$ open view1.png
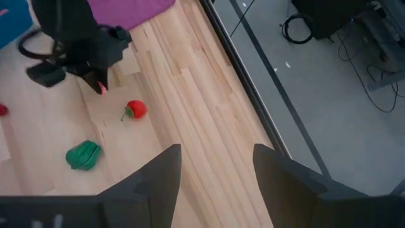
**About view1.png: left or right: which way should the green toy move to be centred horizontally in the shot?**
right

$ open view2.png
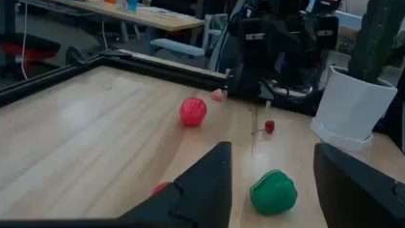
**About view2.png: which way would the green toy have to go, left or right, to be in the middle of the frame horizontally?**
left

